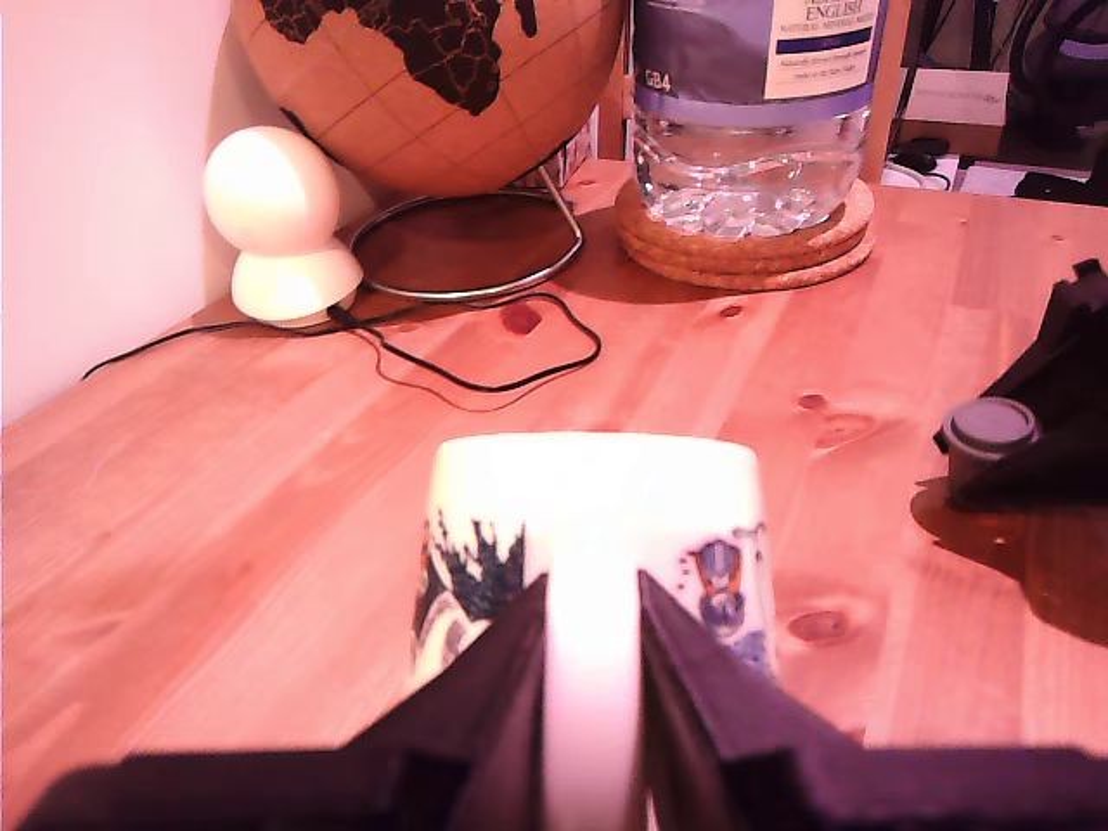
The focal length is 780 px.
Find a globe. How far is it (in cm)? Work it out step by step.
Position in the image: (433, 96)
Endpoints: (272, 97), (598, 97)
Span in pixels = 598 − 272 = 326 px
Actual span ≈ 20.1 cm
Depth = focal length × actual span ÷ span in pixels = 780 × 20.1 ÷ 326 = 48.1 cm
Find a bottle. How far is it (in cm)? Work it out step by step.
Position in the image: (752, 87)
Endpoints: (634, 119), (868, 119)
Span in pixels = 868 − 634 = 234 px
Actual span ≈ 14.7 cm
Depth = focal length × actual span ÷ span in pixels = 780 × 14.7 ÷ 234 = 49.0 cm
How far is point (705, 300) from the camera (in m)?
0.53
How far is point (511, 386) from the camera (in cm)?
45.4
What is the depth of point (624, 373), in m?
0.46
